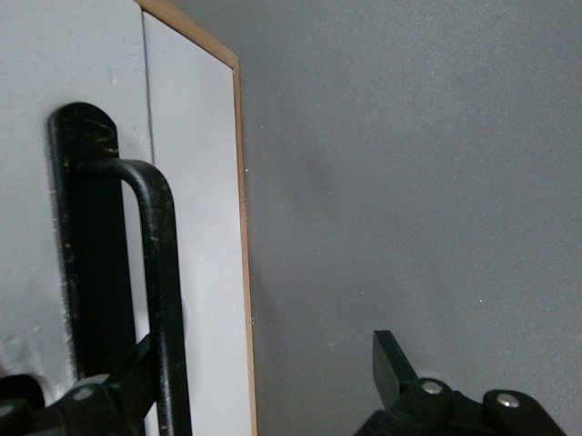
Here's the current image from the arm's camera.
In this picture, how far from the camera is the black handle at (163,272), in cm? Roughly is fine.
12
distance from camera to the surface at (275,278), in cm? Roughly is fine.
29
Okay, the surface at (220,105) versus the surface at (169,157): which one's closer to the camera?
surface at (169,157)
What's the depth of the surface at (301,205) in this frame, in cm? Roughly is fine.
28
